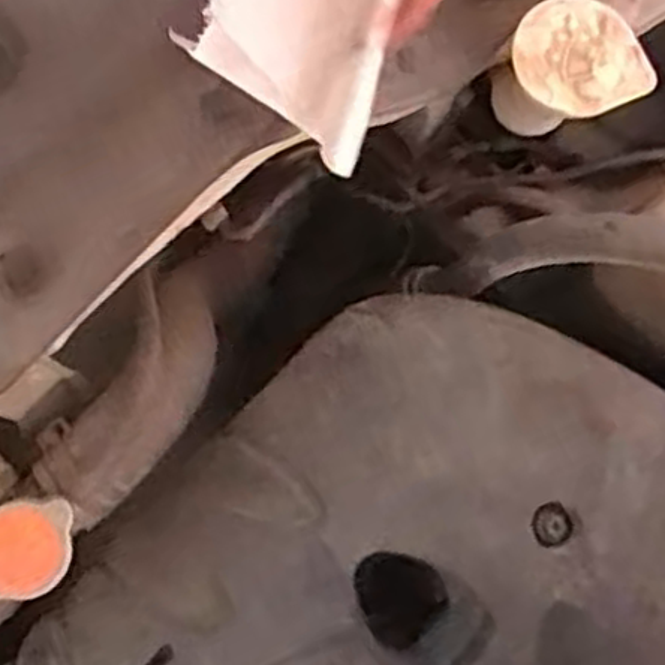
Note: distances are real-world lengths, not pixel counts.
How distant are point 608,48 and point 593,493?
0.709ft

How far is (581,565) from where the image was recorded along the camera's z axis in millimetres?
489

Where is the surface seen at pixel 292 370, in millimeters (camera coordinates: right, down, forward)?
(-22, 20, 546)

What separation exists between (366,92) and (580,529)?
0.744 feet

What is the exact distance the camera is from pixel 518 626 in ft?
1.593

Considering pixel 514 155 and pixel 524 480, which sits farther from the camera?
pixel 514 155

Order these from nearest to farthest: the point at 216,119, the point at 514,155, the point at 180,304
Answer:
the point at 216,119
the point at 180,304
the point at 514,155

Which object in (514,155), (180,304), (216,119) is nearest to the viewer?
(216,119)

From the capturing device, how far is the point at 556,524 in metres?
0.493

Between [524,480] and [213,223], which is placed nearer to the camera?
[524,480]

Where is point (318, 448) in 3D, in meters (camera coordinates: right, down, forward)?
(-0.008, 0.058, 0.520)

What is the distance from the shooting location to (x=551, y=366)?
507 mm

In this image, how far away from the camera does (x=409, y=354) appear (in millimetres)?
525

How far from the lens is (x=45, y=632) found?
0.523 m

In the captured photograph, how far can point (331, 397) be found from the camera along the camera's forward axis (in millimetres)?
529

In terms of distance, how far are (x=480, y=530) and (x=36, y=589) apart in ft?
0.683

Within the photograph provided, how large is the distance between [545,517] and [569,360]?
0.249 ft

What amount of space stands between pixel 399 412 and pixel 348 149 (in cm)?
13.8

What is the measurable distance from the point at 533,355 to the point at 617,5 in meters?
0.182

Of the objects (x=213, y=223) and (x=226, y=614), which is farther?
(x=213, y=223)

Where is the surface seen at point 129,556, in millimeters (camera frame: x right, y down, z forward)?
(-105, 114, 527)

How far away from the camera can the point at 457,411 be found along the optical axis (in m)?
0.510

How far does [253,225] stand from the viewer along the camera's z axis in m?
0.590
